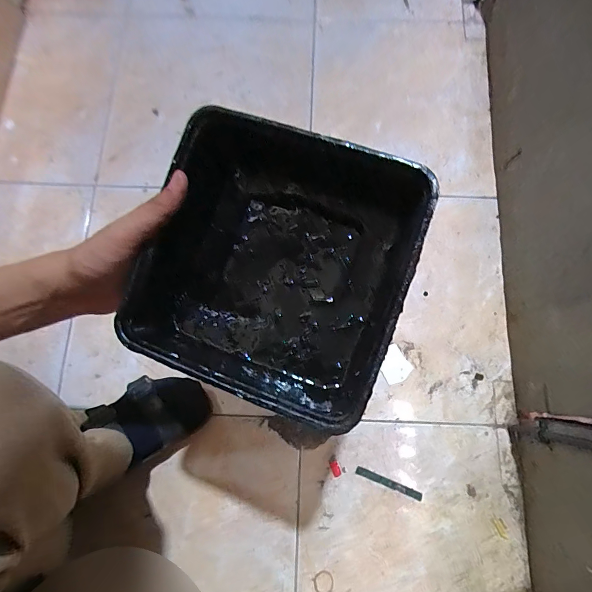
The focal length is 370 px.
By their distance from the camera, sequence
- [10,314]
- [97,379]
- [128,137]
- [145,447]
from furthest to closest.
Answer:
[128,137], [97,379], [145,447], [10,314]

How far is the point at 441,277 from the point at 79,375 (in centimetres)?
64.5

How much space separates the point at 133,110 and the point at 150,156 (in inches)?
4.59

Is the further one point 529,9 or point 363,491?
point 529,9

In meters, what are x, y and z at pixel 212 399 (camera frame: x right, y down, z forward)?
(-0.137, 0.170, 0.604)

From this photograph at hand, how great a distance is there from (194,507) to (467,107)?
892 millimetres

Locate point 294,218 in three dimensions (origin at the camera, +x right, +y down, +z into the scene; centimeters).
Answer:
(-0.1, -7.2, 34.0)

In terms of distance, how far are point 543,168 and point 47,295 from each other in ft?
2.208

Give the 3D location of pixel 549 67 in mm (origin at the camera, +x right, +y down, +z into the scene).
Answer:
(399, -361, 581)

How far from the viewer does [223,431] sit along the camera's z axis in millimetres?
596

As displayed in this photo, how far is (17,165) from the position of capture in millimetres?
729

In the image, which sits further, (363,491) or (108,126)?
(108,126)

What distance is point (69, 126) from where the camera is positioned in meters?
0.749

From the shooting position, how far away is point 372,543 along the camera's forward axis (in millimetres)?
560

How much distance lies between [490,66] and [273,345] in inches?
32.27

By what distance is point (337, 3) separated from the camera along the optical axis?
2.675 ft

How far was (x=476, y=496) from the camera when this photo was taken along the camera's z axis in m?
0.570

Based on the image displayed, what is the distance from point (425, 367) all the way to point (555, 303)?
0.687ft

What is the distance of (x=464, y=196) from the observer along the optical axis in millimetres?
698

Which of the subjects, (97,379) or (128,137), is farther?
(128,137)

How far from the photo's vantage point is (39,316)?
1.049ft

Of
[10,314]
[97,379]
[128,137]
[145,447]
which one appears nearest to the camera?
[10,314]

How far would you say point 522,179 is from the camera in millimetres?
619
